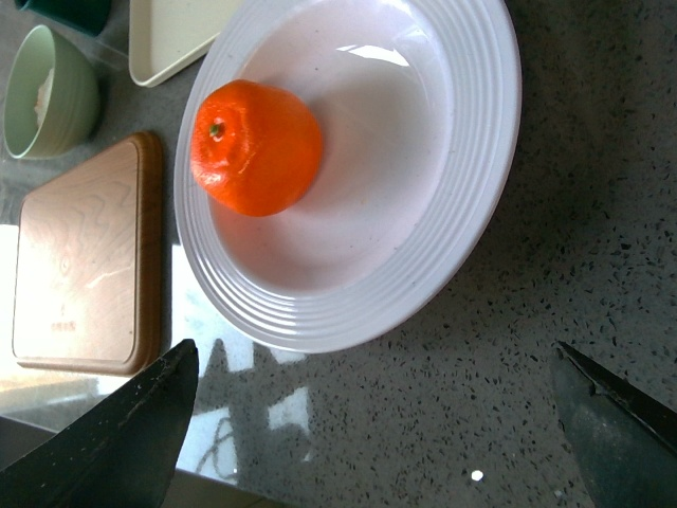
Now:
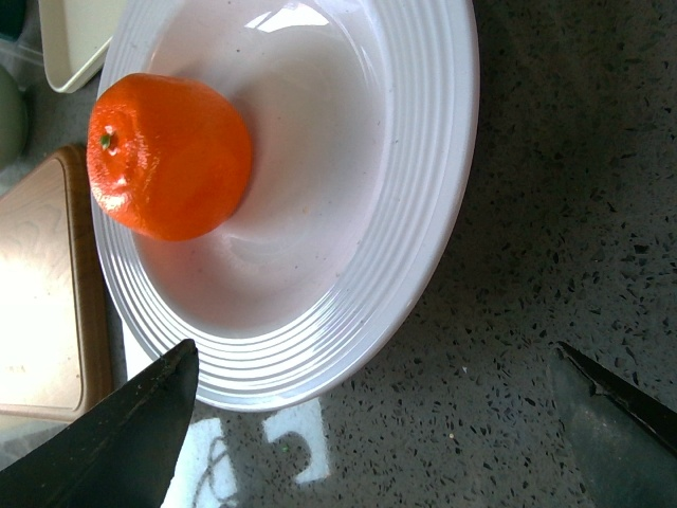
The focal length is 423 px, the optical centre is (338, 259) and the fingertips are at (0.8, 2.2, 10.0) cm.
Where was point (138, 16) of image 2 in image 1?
[237, 32]
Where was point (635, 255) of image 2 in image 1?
[621, 251]
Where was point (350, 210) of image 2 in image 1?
[403, 204]
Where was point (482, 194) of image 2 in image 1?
[510, 199]
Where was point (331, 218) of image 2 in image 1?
[385, 209]
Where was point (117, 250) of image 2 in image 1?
[195, 221]
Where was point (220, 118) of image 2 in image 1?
[305, 121]
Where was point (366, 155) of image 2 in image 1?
[421, 161]
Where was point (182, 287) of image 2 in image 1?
[249, 254]
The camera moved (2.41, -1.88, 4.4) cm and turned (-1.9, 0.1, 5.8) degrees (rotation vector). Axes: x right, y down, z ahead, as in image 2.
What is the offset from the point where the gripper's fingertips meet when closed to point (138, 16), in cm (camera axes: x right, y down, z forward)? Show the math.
In image 1: (237, 32)
Lens distortion: small
With the camera's turn undone = (237, 32) rotated by (1.9, -0.1, -5.8) degrees = (211, 25)
Parallax in x = 211 − 138 = 73 px
Pixels from centre = 211 − 338 = -127 px
Depth = (focal length × move right − pixels from centre × move ahead) / parallax = (423 × 2.41 − (-127) × 4.4) / 73 = (1019.43 − (-558.8)) / 73 = 1578.23 / 73 = 21.6 cm
Right of the camera ≈ -10.4 cm
Down from the camera ≈ -12.6 cm
Offset = (right, down, depth) − fingertips = (-10.4, -12.6, 21.6) − (0.8, 2.2, 10.0) = (-11.2, -14.8, 11.6) cm
If I closed now, would that point be between the fingertips? no
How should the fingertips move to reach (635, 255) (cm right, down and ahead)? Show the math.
In image 1: (621, 251)
Lens distortion: small
With the camera's turn undone = (621, 251) rotated by (1.9, -0.1, -5.8) degrees = (618, 208)
Parallax in y = 208 − 255 = -47 px
Pixels from centre = 208 − 259 = -51 px
Depth = (focal length × move down − pixels from centre × move ahead) / parallax = (423 × (-1.88) − (-51) × 4.4) / (-47) = (-795.24 − (-224.4)) / (-47) = -570.84 / (-47) = 12.1 cm
Right of the camera = (x − centre x) × depth / focal length = (635 − 338) × 12.1 / 423 = 8.5 cm
Down from the camera = (y − centre y) × depth / focal length = (255 − 259) × 12.1 / 423 = -0.1 cm
Offset = (right, down, depth) − fingertips = (8.5, -0.1, 12.1) − (0.8, 2.2, 10.0) = (7.7, -2.3, 2.1) cm
If I closed now, would that point be between the fingertips? no
